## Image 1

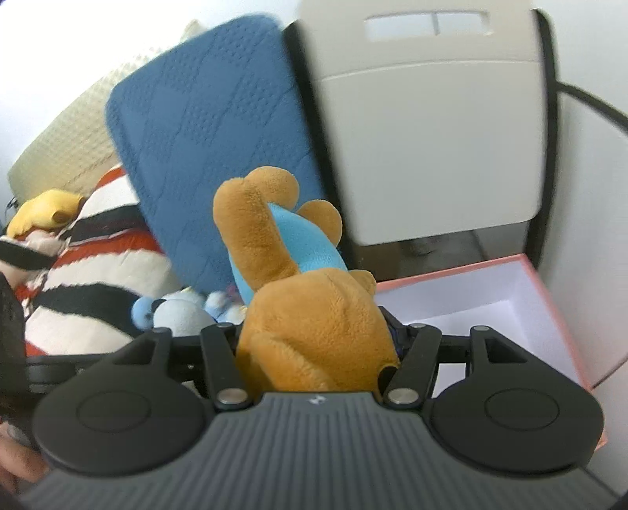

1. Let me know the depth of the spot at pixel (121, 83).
about 0.321 m
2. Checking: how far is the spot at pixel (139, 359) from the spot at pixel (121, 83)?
about 0.440 m
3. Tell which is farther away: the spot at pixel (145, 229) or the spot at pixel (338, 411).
the spot at pixel (145, 229)
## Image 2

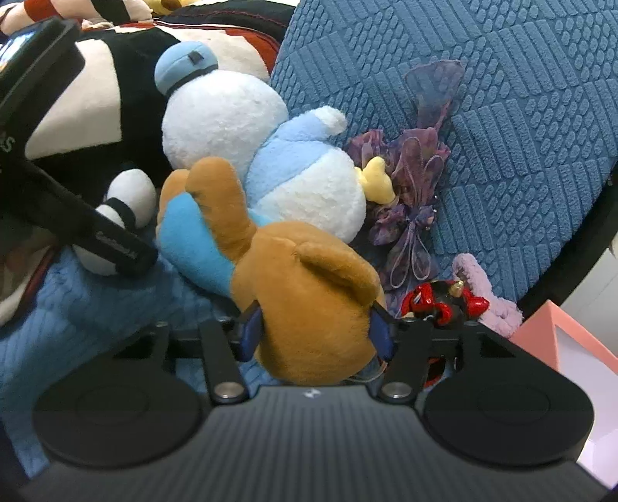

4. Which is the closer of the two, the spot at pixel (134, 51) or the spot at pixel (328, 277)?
the spot at pixel (328, 277)
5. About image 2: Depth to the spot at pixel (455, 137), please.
about 0.199 m
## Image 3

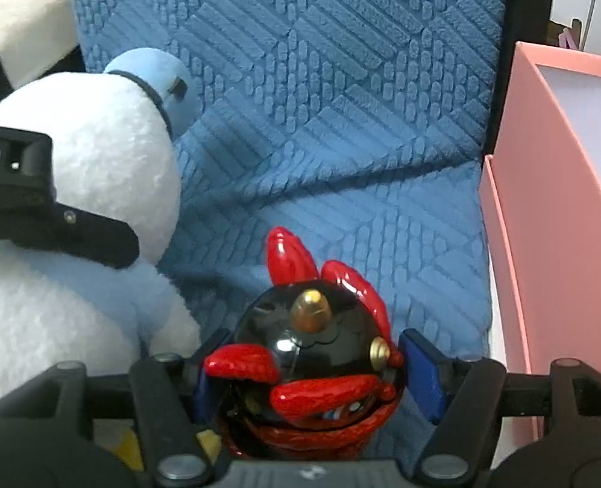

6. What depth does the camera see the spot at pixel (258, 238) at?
about 0.269 m
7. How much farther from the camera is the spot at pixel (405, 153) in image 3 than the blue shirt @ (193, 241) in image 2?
0.101 m
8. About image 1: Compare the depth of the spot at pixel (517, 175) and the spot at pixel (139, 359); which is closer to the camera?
the spot at pixel (139, 359)
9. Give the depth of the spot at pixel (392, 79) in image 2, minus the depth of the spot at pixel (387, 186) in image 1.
-0.130 m
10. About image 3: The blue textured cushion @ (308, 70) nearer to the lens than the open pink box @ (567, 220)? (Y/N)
N
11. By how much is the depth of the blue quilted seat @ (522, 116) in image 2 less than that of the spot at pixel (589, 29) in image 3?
0.643 m
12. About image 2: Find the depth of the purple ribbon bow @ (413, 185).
about 0.206 m
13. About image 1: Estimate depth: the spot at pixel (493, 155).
about 0.292 m
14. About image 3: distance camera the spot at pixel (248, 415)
about 0.115 m
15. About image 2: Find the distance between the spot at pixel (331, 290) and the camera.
about 0.134 m
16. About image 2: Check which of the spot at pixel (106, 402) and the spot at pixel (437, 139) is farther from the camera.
the spot at pixel (437, 139)
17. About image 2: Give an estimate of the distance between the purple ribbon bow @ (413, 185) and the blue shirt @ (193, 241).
about 0.163 m
